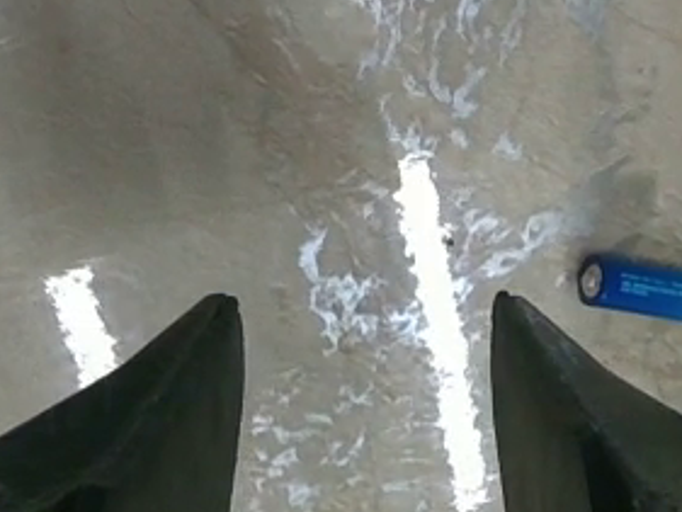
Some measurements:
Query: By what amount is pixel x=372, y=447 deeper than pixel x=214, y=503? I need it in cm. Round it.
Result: 7
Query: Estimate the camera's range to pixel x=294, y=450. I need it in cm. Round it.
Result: 19
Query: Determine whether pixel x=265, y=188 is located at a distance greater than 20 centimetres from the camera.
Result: no
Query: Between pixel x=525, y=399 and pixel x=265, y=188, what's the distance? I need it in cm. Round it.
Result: 7
